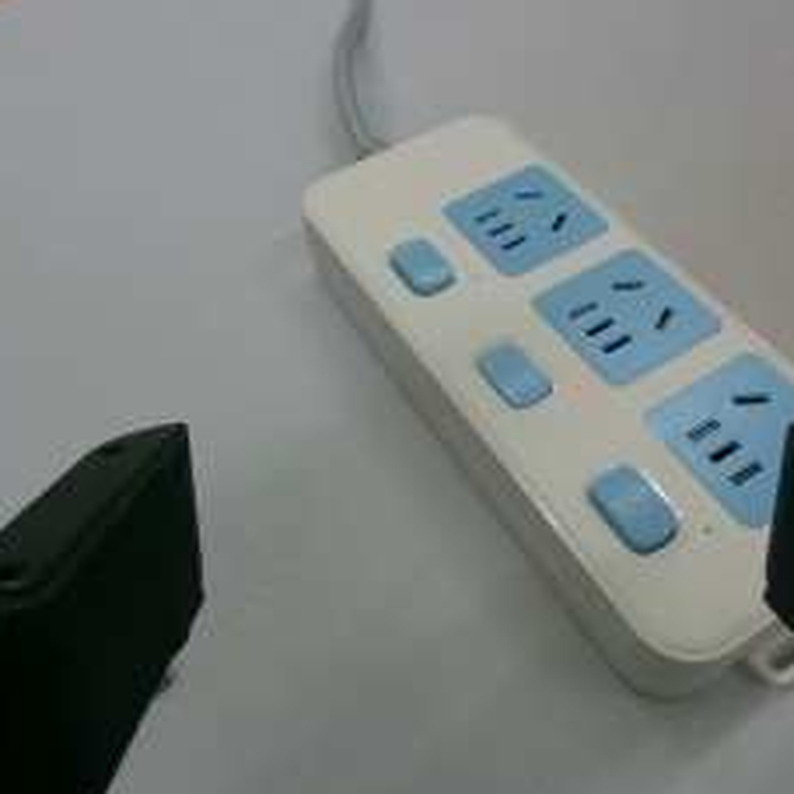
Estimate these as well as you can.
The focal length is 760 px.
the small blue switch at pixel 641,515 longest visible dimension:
1.8 centimetres
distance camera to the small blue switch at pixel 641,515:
15.5 centimetres
